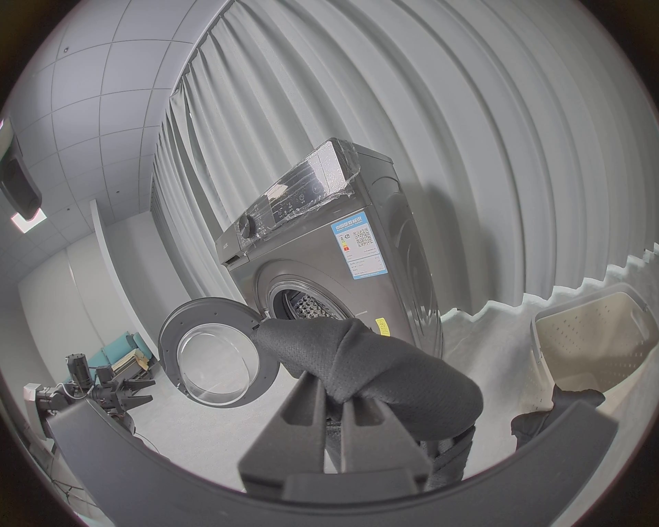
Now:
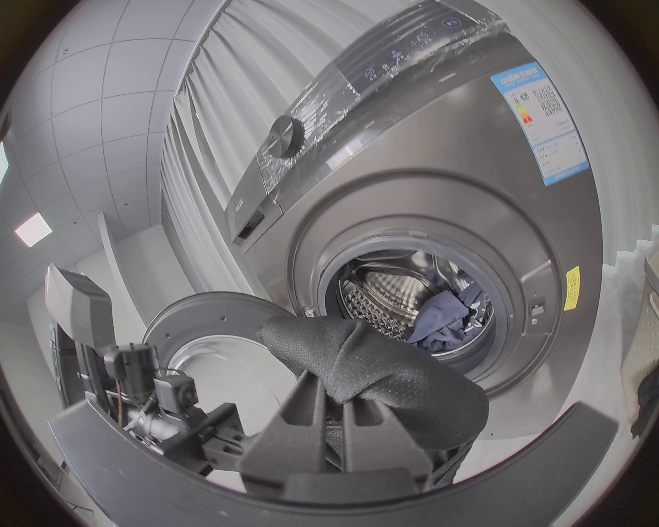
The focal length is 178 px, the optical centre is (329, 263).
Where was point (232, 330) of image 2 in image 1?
[220, 321]
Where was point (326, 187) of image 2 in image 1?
[267, 257]
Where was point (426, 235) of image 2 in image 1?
[311, 288]
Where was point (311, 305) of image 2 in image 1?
[267, 308]
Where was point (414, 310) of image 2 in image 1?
hidden
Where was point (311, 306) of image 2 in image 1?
[268, 308]
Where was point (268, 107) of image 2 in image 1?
[254, 131]
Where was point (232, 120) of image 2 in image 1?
[223, 134]
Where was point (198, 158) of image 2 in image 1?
[191, 162]
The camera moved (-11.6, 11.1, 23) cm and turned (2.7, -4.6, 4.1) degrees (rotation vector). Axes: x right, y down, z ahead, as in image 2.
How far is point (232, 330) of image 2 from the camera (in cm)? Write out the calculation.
In image 1: (220, 321)
Lens distortion: too large to triangulate
Estimated depth ≈ 30.8 cm
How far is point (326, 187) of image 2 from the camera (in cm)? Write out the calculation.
In image 1: (267, 257)
Lens distortion: small
Without the rotation = (267, 257) rotated by (-2.7, 4.6, -4.1) degrees = (283, 269)
Disparity in y = 269 − 187 = 82 px
Pixels from centre = 269 − 263 = 6 px
Depth = (focal length × move down − pixels from centre × move ahead) ÷ disparity = (178 × 11.1 − 6 × 23) ÷ 82 = (1975.8 − 138) ÷ 82 = 1837.8 ÷ 82 = 22.4 cm
